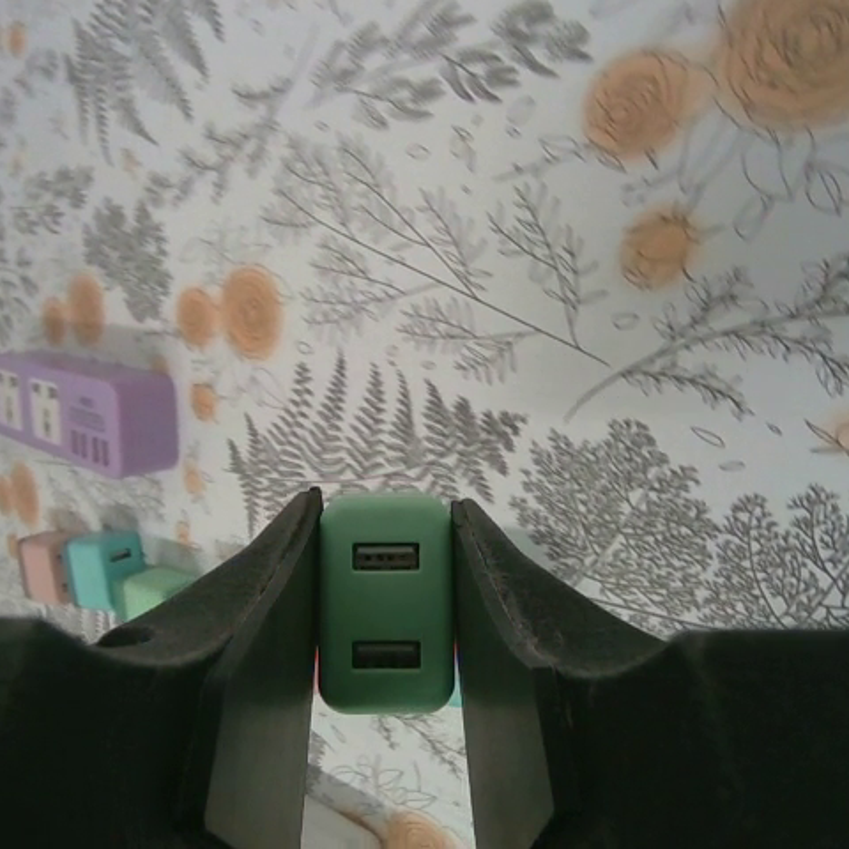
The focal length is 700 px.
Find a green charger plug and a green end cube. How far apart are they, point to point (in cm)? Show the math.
Green charger plug: at (386, 628), depth ≈ 12.7 cm
Green end cube: at (142, 591), depth ≈ 34.7 cm
Gap across the image ≈ 13.4 cm
Depth gap = 34.7 - 12.7 = 22.0 cm
Straight-line distance = sqrt(gap across the image^2 + depth gap^2) = sqrt(13.4^2 + 22.0^2) = 25.8 cm
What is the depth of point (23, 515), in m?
0.496
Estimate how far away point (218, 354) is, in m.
0.319
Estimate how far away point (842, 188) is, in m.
0.159
